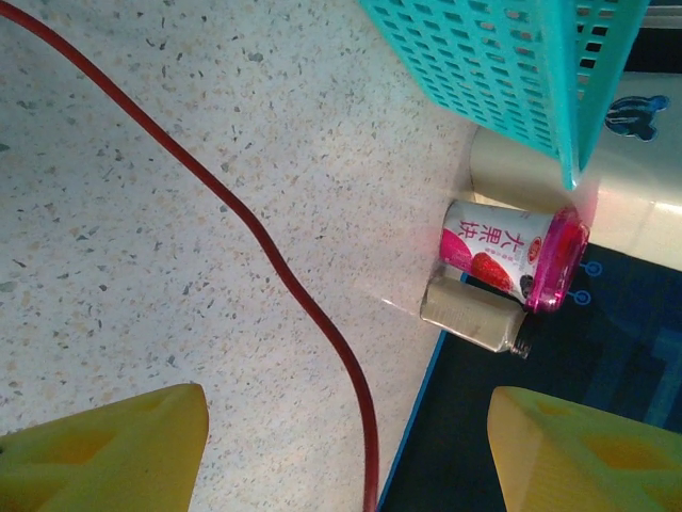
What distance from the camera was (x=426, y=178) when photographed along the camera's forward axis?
0.328 metres

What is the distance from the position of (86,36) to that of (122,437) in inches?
4.22

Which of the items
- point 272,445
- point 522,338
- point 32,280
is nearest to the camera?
point 32,280

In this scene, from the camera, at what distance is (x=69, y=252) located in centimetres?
12.8

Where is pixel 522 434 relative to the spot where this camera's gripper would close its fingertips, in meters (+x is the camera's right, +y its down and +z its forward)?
(0.033, -0.001, -0.016)

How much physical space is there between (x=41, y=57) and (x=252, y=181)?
8.6 centimetres

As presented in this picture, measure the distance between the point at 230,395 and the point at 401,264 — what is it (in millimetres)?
177

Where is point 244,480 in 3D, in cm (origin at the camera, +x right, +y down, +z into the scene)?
(-5.9, 13.9, 25.4)

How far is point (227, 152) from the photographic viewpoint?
165mm

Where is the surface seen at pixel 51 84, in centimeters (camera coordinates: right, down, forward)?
(-7.8, -4.6, 11.1)

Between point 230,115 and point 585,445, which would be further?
point 230,115

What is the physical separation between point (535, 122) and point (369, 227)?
0.383 ft

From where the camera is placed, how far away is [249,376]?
0.223 metres

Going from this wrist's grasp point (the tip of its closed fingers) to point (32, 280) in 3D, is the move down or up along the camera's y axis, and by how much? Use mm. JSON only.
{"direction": "up", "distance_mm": 27}

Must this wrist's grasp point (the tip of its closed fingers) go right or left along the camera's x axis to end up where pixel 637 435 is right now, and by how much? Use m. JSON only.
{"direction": "right", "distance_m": 0.048}

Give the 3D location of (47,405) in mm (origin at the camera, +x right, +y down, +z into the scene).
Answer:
(-98, 50, 138)

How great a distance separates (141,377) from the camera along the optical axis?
0.165 m

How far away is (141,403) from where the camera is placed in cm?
8.0

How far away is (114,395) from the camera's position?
158 millimetres

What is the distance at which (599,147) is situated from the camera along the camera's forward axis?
0.333 meters

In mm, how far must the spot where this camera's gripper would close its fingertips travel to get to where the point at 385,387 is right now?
334

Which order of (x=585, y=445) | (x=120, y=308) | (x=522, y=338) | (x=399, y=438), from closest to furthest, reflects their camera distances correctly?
(x=585, y=445) < (x=120, y=308) < (x=522, y=338) < (x=399, y=438)

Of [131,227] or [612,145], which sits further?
[612,145]

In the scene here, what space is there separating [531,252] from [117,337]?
0.305 m

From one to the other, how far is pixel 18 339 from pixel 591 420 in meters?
0.151

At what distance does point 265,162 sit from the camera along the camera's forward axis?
7.23 inches

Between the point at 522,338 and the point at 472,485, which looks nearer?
the point at 522,338
